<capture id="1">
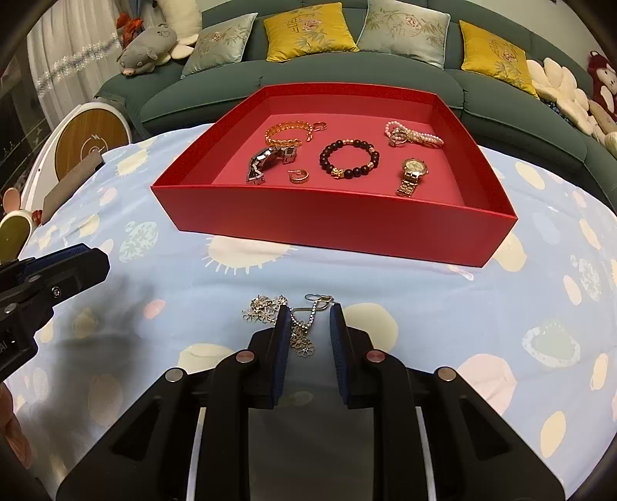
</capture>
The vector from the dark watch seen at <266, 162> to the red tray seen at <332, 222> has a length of 12.8 centimeters.
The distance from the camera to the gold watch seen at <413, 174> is 17.8 centimeters.
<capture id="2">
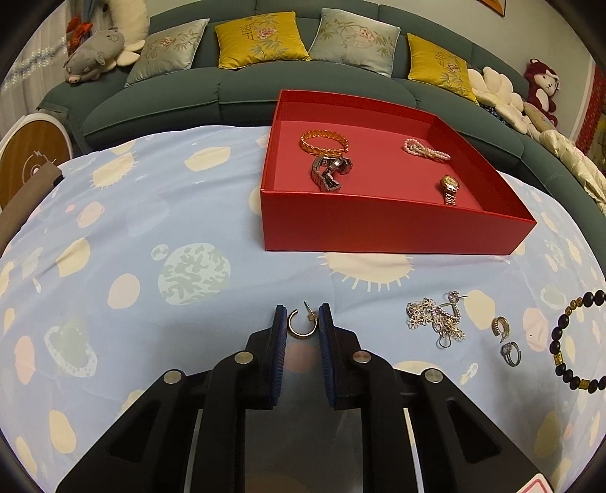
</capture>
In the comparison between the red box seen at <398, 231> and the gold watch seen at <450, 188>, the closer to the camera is the red box.
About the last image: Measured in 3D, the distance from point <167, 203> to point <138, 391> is 15.2 centimeters.
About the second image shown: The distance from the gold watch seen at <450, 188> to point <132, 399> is 31.8 centimeters.
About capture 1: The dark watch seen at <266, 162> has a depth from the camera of 22.3 centimeters.
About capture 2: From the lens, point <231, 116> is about 68.9 centimeters away.
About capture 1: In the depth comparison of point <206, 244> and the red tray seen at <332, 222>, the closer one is the red tray seen at <332, 222>.
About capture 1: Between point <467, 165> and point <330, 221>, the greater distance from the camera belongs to point <467, 165>.
